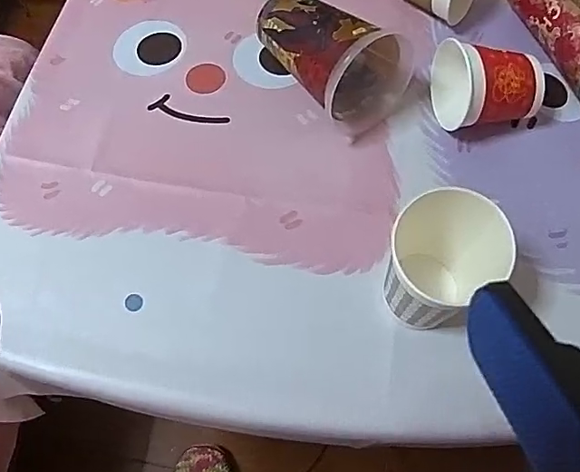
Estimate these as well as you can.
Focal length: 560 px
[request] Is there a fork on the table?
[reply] No, there isn't.
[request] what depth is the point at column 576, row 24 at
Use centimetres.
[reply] 43.9 centimetres
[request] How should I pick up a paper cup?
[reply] Grip it gently by the sides so that it doesn't get crushed.
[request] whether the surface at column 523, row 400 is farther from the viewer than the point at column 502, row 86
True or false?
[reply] false
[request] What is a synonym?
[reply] A synonym is a word that means the same or nearly the same as another word.
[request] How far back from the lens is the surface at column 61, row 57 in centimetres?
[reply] 50.1 centimetres
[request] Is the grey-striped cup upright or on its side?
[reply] Upright
